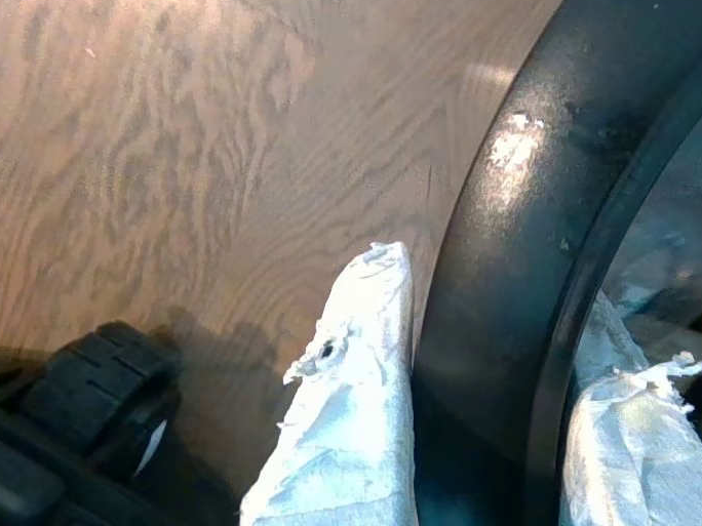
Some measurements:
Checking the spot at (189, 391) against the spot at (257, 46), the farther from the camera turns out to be the spot at (189, 391).
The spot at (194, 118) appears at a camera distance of 50.7 centimeters.
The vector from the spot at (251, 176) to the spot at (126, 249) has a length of 12.6 centimeters.
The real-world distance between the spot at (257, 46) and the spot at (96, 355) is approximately 24.1 centimeters.
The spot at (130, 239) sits 54.7 centimeters from the camera.
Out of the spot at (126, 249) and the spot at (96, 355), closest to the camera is the spot at (96, 355).
